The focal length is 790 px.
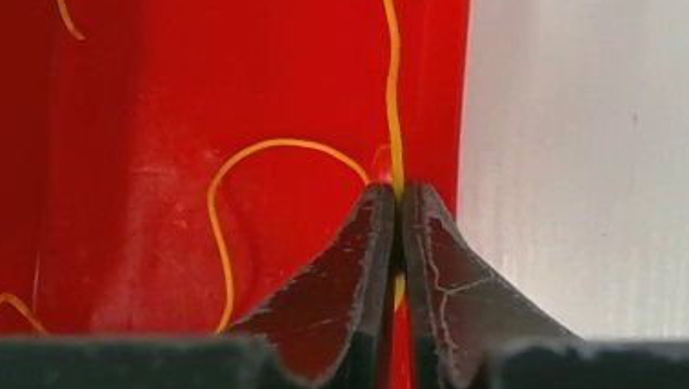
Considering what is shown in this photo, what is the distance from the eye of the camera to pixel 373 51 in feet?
0.739

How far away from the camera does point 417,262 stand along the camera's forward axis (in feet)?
0.338

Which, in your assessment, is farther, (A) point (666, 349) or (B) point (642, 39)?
(B) point (642, 39)

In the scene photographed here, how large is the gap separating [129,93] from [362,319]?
0.161 metres

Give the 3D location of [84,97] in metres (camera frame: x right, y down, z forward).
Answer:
(-0.073, -0.028, 0.228)

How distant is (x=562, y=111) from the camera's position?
0.753ft

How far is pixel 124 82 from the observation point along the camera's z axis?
227 mm

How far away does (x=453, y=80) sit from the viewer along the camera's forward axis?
15.3 cm

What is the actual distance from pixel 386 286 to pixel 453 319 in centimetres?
1.7

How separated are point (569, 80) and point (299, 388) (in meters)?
0.203

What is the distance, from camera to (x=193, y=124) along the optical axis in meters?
0.228

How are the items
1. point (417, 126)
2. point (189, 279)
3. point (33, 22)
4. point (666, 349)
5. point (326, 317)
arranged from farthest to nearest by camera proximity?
point (189, 279) → point (33, 22) → point (417, 126) → point (326, 317) → point (666, 349)

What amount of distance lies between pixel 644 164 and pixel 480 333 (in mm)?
171

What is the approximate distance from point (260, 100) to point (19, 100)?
0.063 m

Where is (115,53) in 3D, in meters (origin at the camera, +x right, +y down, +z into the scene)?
(-0.065, -0.040, 0.226)

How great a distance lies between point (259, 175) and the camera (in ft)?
0.751

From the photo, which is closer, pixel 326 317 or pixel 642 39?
pixel 326 317

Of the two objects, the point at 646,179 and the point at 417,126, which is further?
the point at 646,179

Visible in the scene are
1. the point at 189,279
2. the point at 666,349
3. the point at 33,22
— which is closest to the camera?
the point at 666,349

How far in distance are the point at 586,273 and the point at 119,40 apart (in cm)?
15.3

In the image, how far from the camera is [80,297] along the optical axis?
0.231 meters

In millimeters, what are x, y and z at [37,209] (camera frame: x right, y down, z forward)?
(-85, 4, 226)

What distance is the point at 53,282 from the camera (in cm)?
23.1
